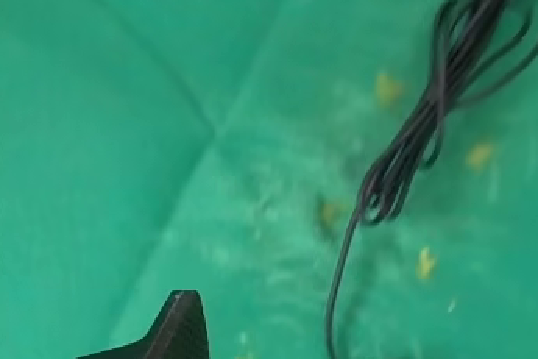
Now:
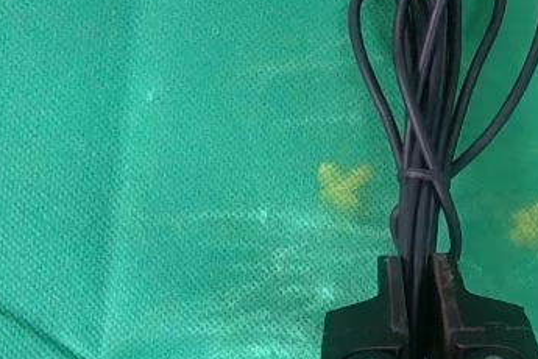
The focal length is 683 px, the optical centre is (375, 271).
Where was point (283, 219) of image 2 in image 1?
[348, 93]
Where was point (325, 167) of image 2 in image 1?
[382, 73]
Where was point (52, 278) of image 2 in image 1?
[212, 73]
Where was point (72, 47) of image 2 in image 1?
out of view
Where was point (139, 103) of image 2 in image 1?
out of view
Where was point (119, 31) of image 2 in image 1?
out of view
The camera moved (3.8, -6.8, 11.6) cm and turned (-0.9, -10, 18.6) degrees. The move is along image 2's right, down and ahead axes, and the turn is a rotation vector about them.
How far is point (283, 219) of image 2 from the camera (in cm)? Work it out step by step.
In image 1: (348, 93)
Lens distortion: small
Corrected for the turn = (348, 93) rotated by (0.9, 10, -18.6) degrees = (408, 80)
Parallax in y = 80 - 219 = -139 px
Pixels from centre = 80 - 271 = -191 px
Depth = (focal length * move down - pixels from centre * move ahead) / parallax = (683 * (-6.8) - (-191) * 11.6) / (-139) = (-4644.4 - (-2215.6)) / (-139) = -2428.8 / (-139) = 17.5 cm
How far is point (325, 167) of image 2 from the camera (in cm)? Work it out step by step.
In image 1: (382, 73)
Lens distortion: small
Corrected for the turn = (382, 73) rotated by (0.9, 10, -18.6) degrees = (434, 49)
Parallax in y = 49 - 167 = -118 px
Pixels from centre = 49 - 271 = -222 px
Depth = (focal length * move down - pixels from centre * move ahead) / parallax = (683 * (-6.8) - (-222) * 11.6) / (-118) = (-4644.4 - (-2575.2)) / (-118) = -2069.2 / (-118) = 17.5 cm
